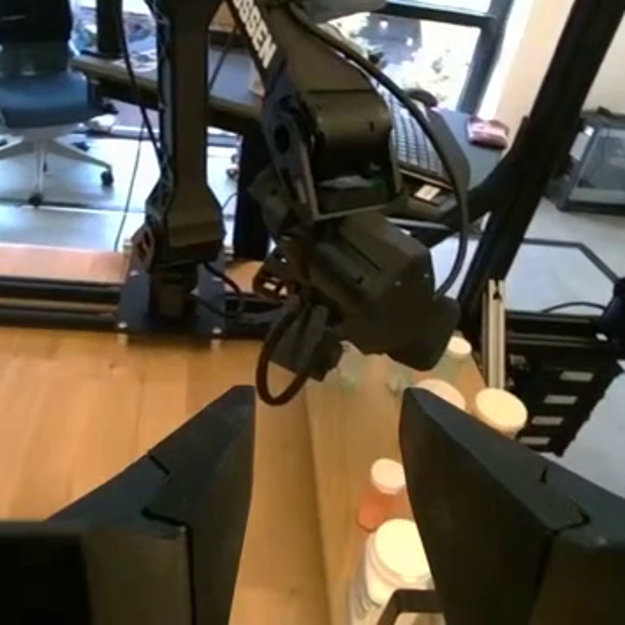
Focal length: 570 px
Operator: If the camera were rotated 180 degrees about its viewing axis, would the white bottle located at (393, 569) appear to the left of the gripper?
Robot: yes
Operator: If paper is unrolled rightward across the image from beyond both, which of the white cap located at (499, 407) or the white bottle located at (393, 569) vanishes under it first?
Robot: the white bottle
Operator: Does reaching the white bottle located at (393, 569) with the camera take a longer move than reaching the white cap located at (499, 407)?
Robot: no
